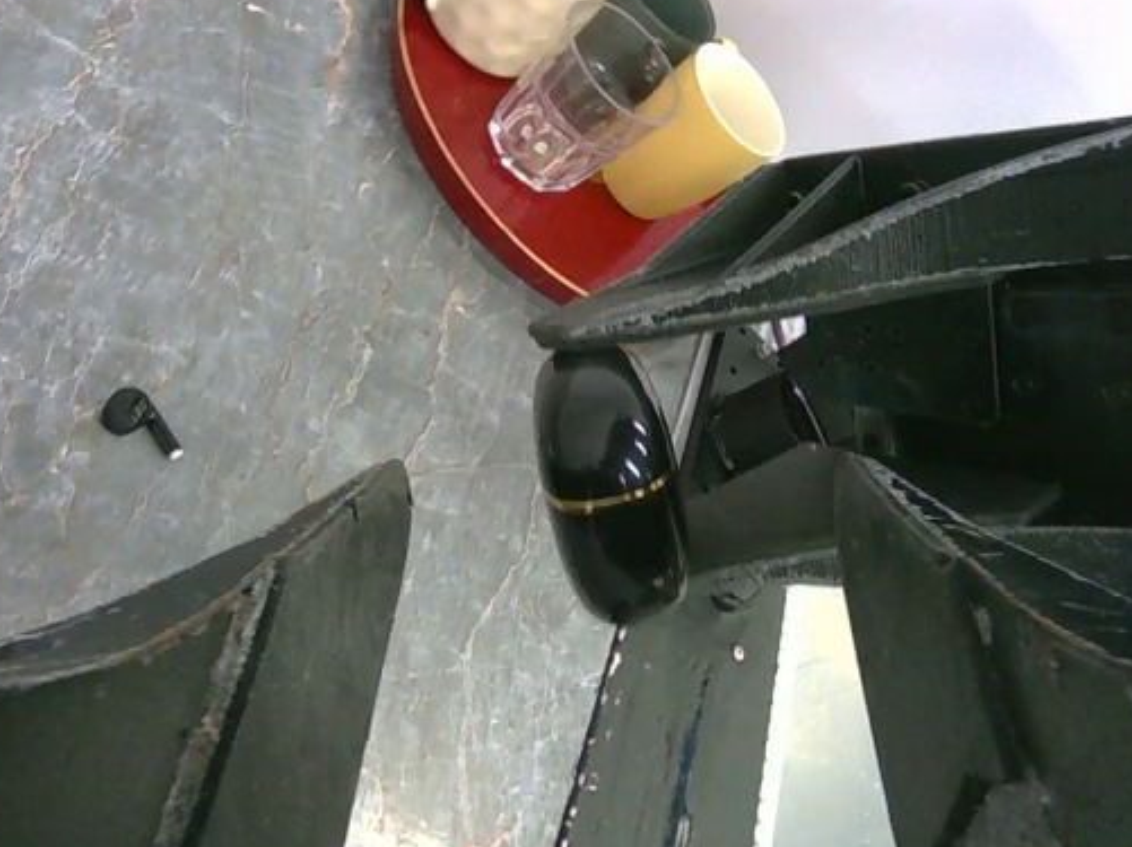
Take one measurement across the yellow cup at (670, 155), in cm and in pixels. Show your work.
Actual size: about 11.9 cm
Edges: (617, 198), (764, 81)
Size in pixels = sqrt((764 - 617)^2 + (198 - 81)^2) = 188 px
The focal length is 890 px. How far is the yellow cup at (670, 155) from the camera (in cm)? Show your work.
Distance = focal length * actual size / size in pixels = 890 * 11.9 / 188 = 56.3 cm
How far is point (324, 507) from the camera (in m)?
0.120
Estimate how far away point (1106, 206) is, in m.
0.142
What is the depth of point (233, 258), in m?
0.386
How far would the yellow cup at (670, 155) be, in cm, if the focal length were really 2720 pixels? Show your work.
Distance = focal length * actual size / size in pixels = 2720 * 11.9 / 188 = 172.2 cm
